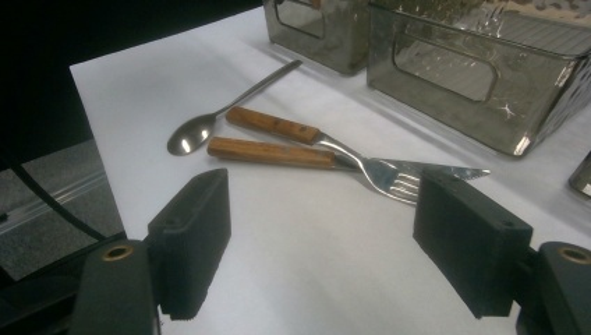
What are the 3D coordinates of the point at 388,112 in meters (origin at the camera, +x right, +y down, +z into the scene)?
(0.082, -0.049, 0.268)

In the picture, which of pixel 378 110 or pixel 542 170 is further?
pixel 378 110

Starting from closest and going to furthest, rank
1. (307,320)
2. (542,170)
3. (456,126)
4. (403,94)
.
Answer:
(307,320) < (542,170) < (456,126) < (403,94)

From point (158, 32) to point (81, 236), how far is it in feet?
2.597

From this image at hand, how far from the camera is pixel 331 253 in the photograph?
0.178m

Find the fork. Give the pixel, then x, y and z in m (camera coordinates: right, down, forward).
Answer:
(305, 157), at (0.008, -0.008, 0.222)

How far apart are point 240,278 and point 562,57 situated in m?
0.213

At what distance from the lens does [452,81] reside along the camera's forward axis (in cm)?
22.0

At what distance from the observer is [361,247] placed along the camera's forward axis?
0.178 meters

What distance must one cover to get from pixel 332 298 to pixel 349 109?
0.563 ft

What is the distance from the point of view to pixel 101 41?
3.579 ft

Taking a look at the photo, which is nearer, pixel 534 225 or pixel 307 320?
pixel 307 320

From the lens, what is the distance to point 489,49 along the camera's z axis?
186 mm

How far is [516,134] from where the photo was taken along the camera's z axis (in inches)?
7.86

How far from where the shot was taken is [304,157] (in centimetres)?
22.3

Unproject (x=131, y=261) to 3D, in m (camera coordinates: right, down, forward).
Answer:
(-0.033, 0.019, 0.061)

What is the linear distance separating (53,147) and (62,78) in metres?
0.315

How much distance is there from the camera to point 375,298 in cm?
15.7
